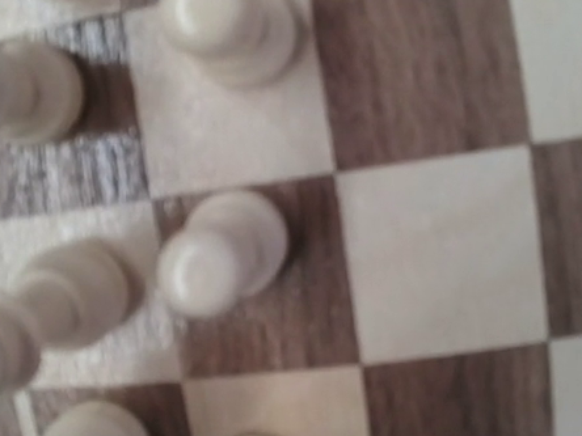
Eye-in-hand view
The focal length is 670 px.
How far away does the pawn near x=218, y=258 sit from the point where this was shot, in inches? ~3.1 in
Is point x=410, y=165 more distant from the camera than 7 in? no
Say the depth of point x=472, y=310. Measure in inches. ~4.0 in
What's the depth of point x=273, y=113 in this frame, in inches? ~4.0 in
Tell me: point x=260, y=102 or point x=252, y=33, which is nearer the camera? point x=252, y=33
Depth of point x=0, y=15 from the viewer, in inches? ~4.1 in
